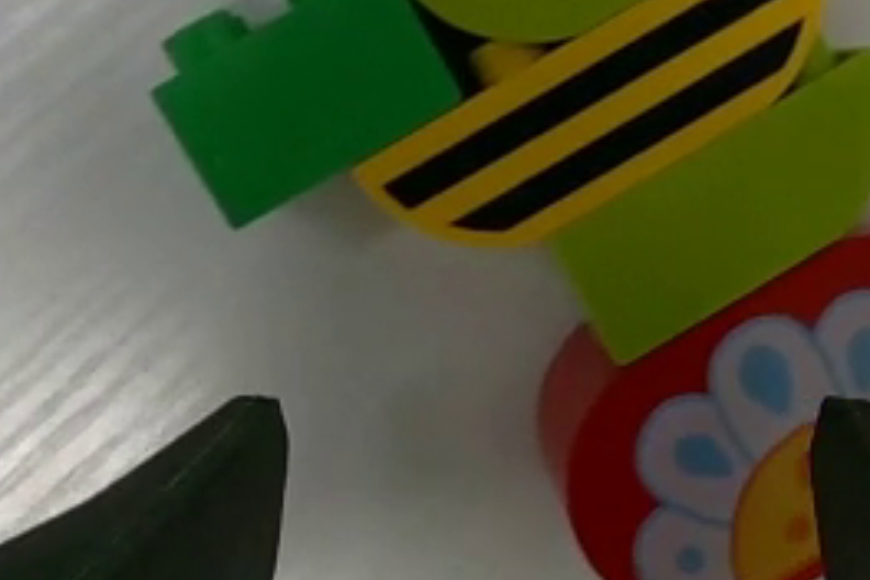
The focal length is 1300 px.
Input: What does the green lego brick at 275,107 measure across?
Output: around 1.9 cm
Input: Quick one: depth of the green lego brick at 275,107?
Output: around 15.3 cm
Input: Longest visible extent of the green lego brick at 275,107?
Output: around 3.1 cm
